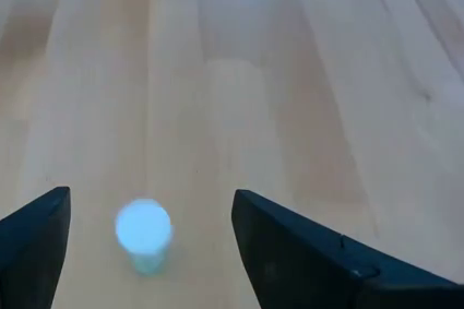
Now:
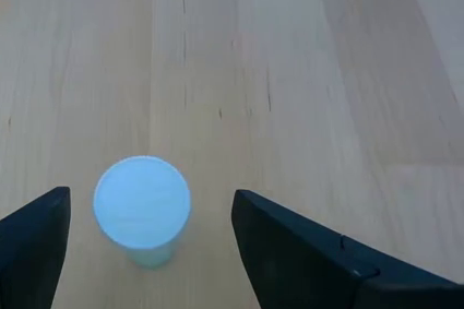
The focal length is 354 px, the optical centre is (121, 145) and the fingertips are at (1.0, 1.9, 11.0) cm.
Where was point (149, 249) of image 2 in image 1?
[145, 256]
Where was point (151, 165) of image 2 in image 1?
[149, 207]
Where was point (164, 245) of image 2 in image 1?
[156, 252]
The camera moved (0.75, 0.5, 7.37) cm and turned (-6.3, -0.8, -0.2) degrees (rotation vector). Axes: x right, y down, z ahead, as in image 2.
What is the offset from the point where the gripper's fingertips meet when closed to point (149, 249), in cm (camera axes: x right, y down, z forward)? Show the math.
In image 1: (145, 256)
Lens distortion: small
Corrected for the turn = (145, 256) rotated by (6.3, 0.8, 0.2) degrees = (149, 215)
Disparity in y = 215 - 249 = -34 px
Pixels from centre = 215 - 145 = 70 px
Depth = (focal length · move down - pixels from centre · move ahead) / disparity = (354 · 0.5 - 70 · 7.37) / (-34) = (177 - 515.9) / (-34) = -338.9 / (-34) = 10.0 cm
Right of the camera = (x - centre x) · depth / focal length = (149 - 121) · 10.0 / 354 = 0.8 cm
Down from the camera = (y - centre y) · depth / focal length = (249 - 145) · 10.0 / 354 = 2.9 cm
Offset = (right, down, depth) - fingertips = (0.8, 2.9, 10.0) - (1.0, 1.9, 11.0) = (-0.2, 1.0, -1.0) cm
Would closing now pinch that exact spot? yes
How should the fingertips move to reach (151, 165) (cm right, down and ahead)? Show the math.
In image 1: (149, 207)
Lens distortion: small
Corrected for the turn = (149, 207) rotated by (6.3, 0.8, 0.2) degrees = (153, 168)
Disparity in y = 168 - 165 = 3 px, too small to triangulate
Depth ≈ 9.7 cm
Right of the camera = (x - centre x) · depth / focal length = (151 - 121) · 9.7 / 354 = 0.8 cm
Down from the camera = (y - centre y) · depth / focal length = (165 - 145) · 9.7 / 354 = 0.5 cm
Offset = (right, down, depth) - fingertips = (0.8, 0.5, 9.7) - (1.0, 1.9, 11.0) = (-0.2, -1.4, -1.3) cm
Would closing now pinch that exact spot? maybe
